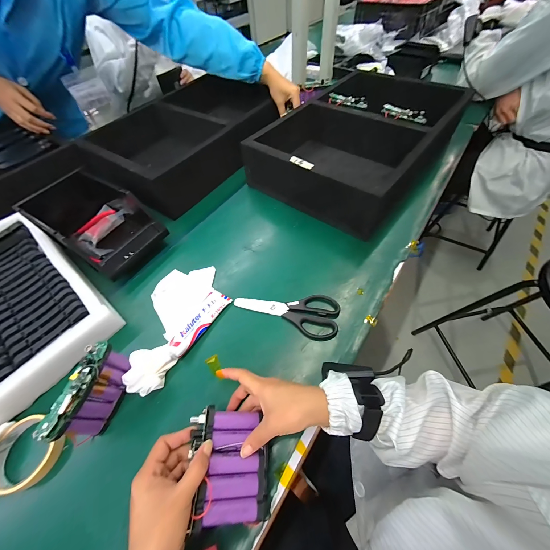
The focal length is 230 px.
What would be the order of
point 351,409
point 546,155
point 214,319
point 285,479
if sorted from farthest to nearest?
1. point 546,155
2. point 214,319
3. point 285,479
4. point 351,409

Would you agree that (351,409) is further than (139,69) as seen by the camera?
No

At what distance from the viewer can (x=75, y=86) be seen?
0.660 m

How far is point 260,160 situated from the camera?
1.785 feet

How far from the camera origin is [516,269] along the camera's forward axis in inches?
49.29

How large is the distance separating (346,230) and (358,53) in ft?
3.626

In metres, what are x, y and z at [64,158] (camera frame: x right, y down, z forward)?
(-0.542, -0.299, 0.601)

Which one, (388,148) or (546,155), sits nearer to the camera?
(388,148)

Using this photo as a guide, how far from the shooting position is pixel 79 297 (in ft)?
1.358

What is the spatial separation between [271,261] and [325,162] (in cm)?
36.5

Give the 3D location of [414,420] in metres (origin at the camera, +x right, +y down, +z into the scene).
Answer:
(0.155, 0.162, 0.259)

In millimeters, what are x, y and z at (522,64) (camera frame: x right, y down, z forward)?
(724, -614, 681)

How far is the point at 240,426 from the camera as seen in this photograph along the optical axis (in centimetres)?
30.8

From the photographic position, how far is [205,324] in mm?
418

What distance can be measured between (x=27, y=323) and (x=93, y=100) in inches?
26.77

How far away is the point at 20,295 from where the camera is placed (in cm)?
44.4

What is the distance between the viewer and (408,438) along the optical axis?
0.250m

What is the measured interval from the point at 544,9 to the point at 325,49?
61.3cm

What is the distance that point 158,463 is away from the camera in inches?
10.28

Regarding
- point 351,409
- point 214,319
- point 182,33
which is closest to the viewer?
point 351,409

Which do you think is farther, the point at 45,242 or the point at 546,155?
the point at 546,155

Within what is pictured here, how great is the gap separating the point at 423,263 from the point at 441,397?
1309mm

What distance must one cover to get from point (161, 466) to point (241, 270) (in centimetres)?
34.2
